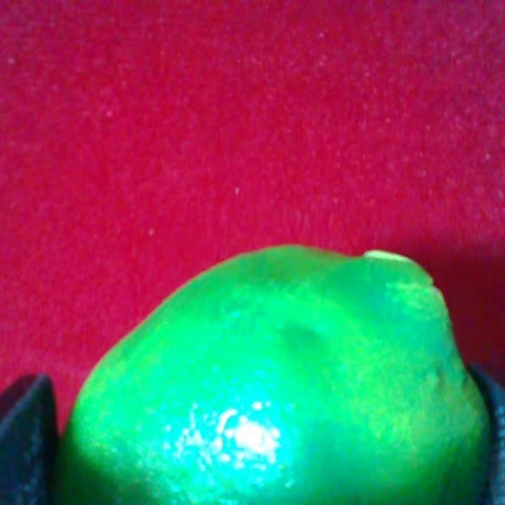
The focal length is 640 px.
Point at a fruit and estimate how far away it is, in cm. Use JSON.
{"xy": [273, 389], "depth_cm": 8.2}
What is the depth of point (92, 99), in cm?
18.5
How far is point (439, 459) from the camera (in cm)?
8.7
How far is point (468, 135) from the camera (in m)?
0.182
